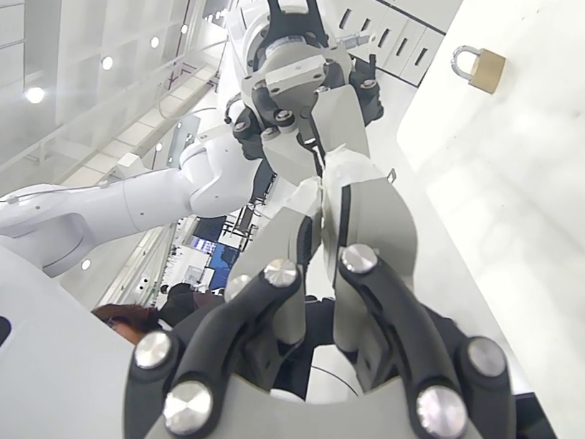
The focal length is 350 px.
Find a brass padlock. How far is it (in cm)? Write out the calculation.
Location: (488, 65)
Edge pixels: (469, 82), (484, 49)
Size in the image = √((484 − 469)² + (82 − 49)²) = 36 px
Actual size ≈ 4.1 cm
Depth = focal length × actual size / size in the image = 350 × 4.1 / 36 = 39.9 cm
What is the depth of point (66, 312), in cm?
37.5
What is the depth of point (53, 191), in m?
0.469
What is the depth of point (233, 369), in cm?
6.6
